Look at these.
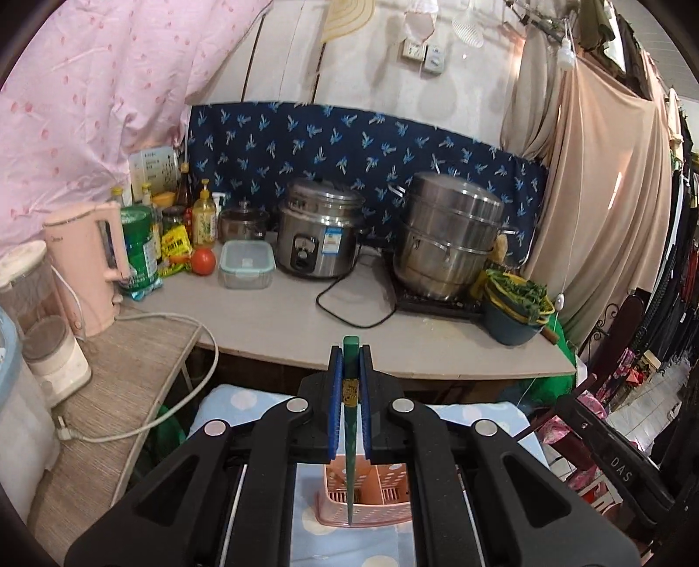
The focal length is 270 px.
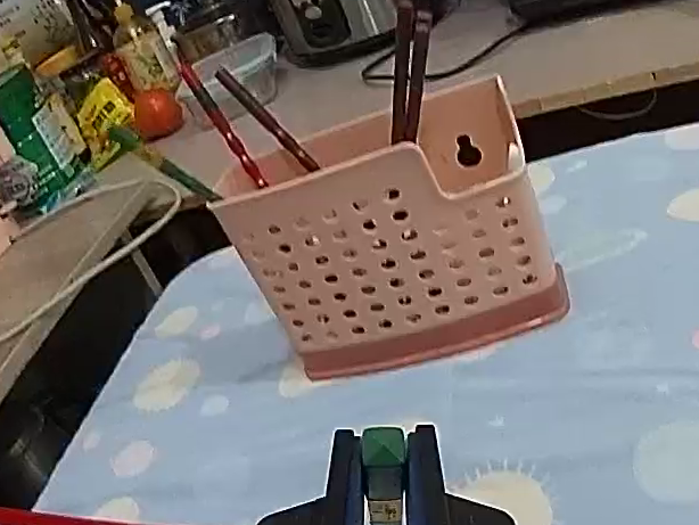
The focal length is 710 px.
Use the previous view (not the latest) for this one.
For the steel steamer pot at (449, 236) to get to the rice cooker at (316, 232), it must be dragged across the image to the left.
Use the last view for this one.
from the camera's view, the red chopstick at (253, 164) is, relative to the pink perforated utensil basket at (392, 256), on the left.
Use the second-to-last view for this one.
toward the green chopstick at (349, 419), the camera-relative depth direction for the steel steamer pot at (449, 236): closer
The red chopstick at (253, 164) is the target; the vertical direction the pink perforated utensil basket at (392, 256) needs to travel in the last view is up.
